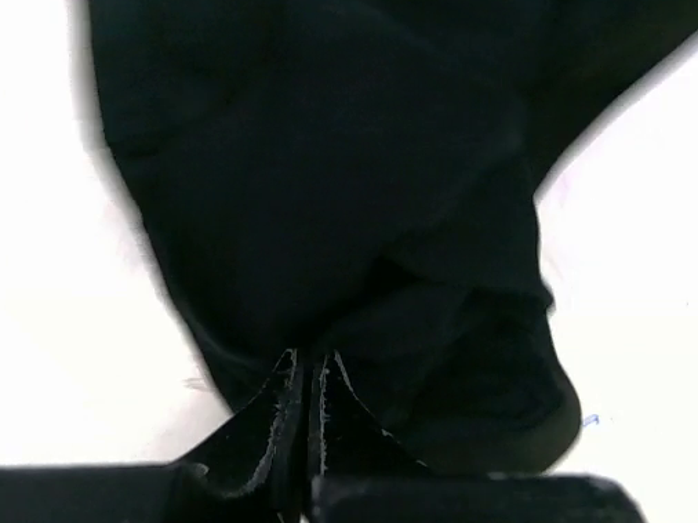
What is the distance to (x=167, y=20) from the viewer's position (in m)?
0.160

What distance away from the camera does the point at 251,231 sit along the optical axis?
165 mm

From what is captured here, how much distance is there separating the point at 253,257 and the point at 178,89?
0.183 feet

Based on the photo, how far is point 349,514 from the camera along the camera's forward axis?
0.032 metres

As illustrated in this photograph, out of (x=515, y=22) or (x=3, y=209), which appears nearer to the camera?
(x=3, y=209)

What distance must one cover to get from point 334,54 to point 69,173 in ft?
0.304

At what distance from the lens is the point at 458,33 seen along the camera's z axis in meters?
0.193

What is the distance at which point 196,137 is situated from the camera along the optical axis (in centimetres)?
16.5

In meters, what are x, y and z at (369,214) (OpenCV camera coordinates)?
(0.006, -0.015, 0.173)

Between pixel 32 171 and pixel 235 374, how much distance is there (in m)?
0.090

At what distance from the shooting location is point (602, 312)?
0.201 metres

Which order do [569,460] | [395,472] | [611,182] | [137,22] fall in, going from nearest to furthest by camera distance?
[395,472] → [137,22] → [569,460] → [611,182]

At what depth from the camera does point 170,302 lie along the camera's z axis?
6.57 inches

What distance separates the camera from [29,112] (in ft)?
0.561

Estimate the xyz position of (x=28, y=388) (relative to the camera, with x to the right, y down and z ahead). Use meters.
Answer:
(-0.095, 0.038, 0.157)

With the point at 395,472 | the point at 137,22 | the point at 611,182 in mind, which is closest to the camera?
the point at 395,472

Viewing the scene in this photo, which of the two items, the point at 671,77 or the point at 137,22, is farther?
the point at 671,77

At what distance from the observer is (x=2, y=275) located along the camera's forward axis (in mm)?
161

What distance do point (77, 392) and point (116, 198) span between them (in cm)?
6.1

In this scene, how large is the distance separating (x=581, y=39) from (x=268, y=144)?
0.135 metres

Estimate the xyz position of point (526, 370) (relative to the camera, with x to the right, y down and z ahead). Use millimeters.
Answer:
(62, 38, 187)

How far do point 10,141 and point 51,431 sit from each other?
0.298 ft

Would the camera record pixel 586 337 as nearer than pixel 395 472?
No
